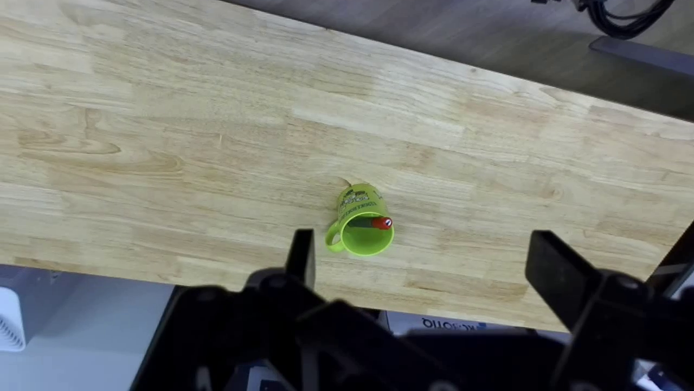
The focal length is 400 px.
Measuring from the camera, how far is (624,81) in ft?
4.686

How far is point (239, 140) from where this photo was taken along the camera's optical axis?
638mm

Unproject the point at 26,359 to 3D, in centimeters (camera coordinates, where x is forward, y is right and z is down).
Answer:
(112.2, -90.8, 45.7)

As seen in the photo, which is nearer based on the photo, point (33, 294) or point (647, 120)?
point (647, 120)

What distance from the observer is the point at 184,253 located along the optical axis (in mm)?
738

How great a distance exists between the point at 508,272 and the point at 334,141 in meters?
0.456

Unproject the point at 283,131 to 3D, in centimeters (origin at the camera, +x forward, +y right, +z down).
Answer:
(63.6, -10.4, -10.6)

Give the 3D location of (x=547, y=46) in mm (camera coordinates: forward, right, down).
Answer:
(1343, 673, -508)

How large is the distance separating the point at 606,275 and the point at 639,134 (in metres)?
0.714

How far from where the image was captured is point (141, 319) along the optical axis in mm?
1345

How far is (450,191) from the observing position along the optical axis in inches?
28.08

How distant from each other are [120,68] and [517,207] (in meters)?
0.692

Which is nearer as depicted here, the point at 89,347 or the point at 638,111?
the point at 638,111

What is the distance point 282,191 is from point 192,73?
0.760 feet

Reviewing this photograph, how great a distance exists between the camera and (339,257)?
30.23 inches

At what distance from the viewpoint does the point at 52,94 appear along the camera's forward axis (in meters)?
0.580

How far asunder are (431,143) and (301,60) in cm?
24.8

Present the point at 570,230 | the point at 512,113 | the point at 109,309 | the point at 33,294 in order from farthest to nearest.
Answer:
the point at 109,309
the point at 33,294
the point at 570,230
the point at 512,113

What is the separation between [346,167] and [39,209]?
0.521 m

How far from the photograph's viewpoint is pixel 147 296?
4.699 feet

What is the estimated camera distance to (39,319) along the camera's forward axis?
114.8 cm

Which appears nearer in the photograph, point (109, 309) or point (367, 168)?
point (367, 168)

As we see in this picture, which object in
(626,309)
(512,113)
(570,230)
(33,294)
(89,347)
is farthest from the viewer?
(89,347)
